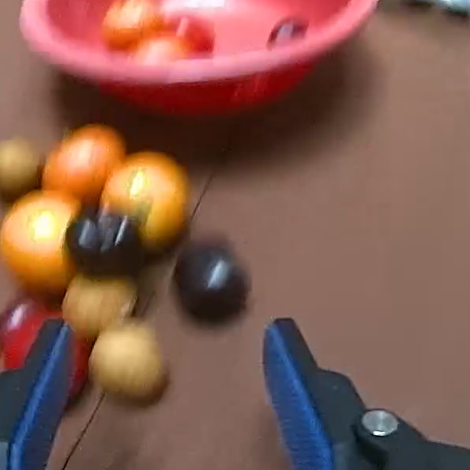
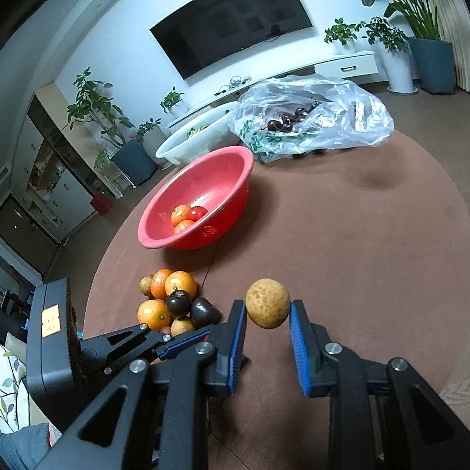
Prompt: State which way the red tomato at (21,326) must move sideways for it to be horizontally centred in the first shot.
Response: right

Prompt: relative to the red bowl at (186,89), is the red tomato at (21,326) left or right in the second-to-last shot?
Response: left

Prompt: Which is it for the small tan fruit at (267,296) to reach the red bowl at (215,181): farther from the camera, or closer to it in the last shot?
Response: farther

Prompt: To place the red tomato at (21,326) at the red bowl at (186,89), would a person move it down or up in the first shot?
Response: up

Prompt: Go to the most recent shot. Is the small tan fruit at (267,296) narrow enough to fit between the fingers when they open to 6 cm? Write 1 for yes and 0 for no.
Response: 1

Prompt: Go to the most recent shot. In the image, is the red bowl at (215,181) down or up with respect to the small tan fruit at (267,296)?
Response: up

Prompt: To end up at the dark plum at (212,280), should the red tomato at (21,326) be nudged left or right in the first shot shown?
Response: right

